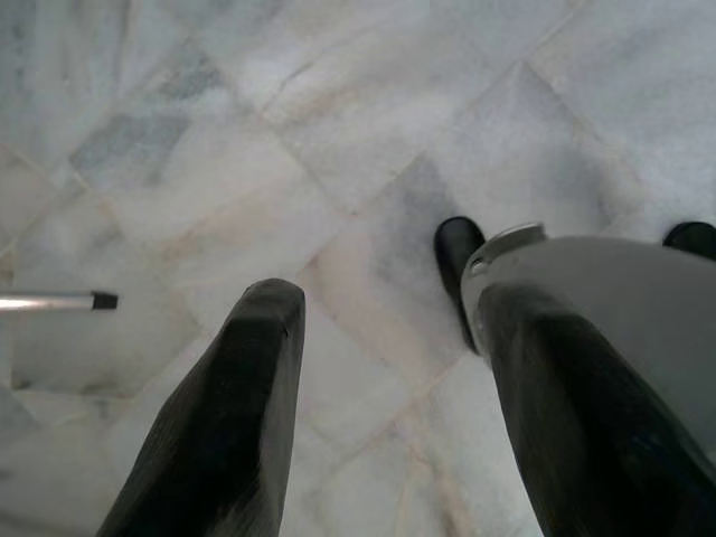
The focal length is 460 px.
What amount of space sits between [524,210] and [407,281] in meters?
0.18

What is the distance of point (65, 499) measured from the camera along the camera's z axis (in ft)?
2.52

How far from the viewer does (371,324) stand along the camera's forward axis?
64.4 cm

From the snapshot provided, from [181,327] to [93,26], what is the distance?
45.7 centimetres

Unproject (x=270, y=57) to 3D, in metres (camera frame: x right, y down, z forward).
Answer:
(-0.129, -0.294, 0.632)

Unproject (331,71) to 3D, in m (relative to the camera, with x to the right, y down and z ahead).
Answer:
(-0.043, -0.272, 0.624)

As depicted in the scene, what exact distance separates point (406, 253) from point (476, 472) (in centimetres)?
32.6

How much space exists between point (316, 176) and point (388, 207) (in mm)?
111

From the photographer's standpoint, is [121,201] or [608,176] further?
[121,201]

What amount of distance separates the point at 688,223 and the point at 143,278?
76.1 cm

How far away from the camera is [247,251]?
0.66 meters

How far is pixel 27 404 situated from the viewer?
2.418ft

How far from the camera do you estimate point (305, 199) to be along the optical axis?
64.1 cm

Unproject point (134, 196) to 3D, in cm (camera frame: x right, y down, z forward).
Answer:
(-33.8, -10.7, 67.2)

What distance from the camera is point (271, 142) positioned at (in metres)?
0.64

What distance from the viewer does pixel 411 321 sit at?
63.8cm

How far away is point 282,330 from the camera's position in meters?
0.07

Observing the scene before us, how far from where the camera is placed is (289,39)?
2.056ft

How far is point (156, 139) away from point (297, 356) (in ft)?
2.20

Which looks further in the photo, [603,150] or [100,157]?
[100,157]

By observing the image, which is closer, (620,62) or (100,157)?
(620,62)
